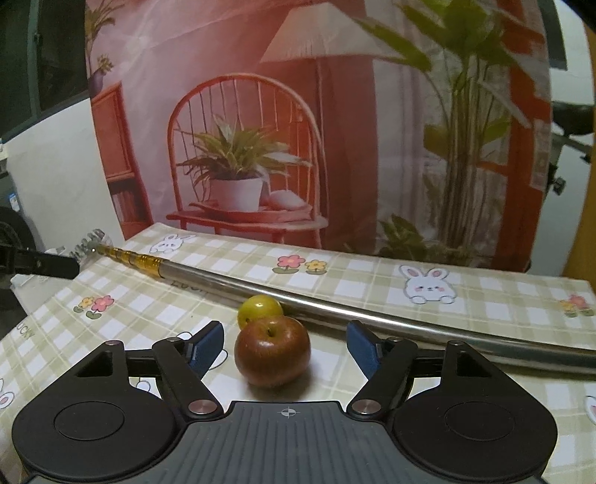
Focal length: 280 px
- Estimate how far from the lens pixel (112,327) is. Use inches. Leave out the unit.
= 12.5
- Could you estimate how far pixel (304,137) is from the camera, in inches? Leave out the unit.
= 21.1
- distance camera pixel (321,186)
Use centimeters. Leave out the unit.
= 58.8
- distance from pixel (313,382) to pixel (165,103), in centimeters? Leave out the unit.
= 69.8
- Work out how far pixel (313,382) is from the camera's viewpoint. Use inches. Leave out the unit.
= 9.2
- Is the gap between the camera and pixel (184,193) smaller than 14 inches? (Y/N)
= N.
